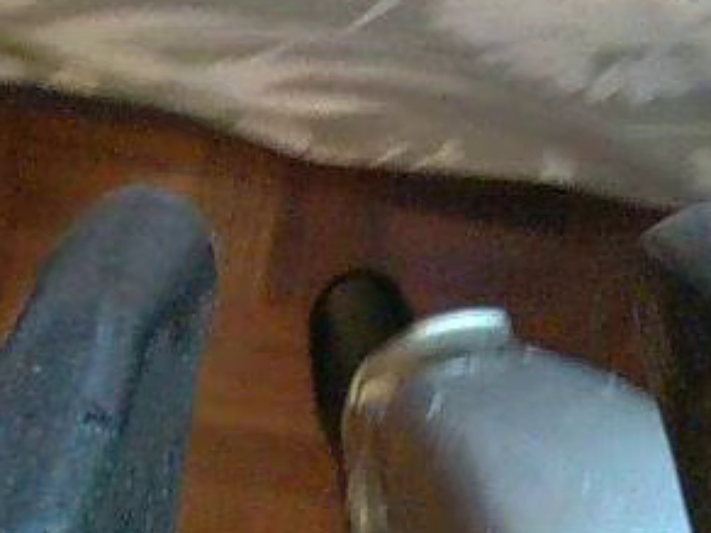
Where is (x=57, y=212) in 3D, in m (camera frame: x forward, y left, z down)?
(0.666, 0.205, -0.037)

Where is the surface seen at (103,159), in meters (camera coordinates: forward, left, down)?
(0.664, 0.174, -0.073)

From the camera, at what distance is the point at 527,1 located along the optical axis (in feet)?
0.949

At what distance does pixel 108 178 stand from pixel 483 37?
1.371 ft

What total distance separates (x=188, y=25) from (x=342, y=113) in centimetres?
8.3

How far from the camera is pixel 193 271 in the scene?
8.8cm

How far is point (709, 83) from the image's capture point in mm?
321

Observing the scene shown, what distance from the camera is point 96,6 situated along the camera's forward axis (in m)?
0.315

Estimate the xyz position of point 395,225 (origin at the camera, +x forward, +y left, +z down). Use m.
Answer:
(0.675, -0.026, -0.029)

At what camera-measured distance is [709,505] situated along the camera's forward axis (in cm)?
8.8

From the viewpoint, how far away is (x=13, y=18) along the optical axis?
1.085 ft

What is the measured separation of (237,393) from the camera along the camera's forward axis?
679 mm

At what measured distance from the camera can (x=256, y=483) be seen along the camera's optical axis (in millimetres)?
684

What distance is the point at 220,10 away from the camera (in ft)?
1.015

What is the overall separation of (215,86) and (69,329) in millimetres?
314
